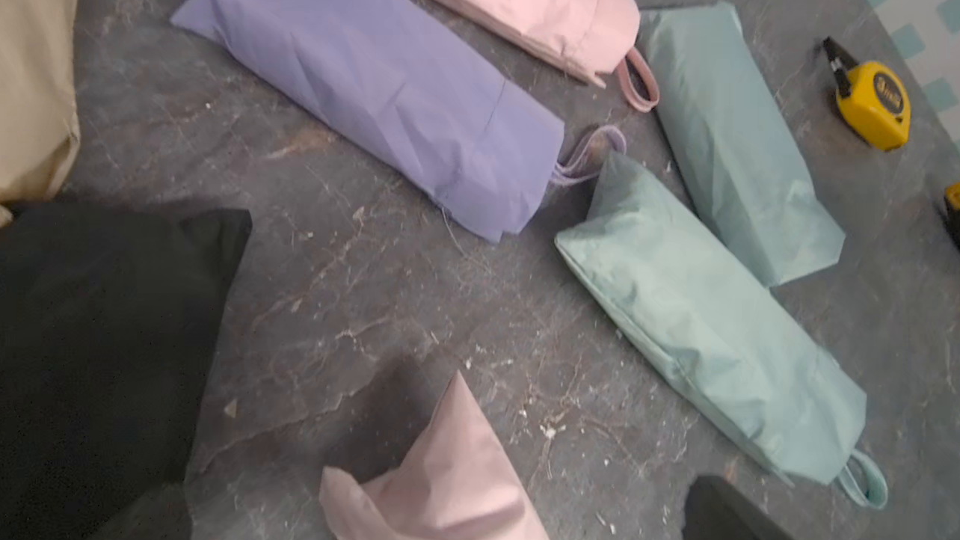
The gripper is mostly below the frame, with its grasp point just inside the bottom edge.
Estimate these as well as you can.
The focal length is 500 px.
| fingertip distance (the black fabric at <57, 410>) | 11 cm |
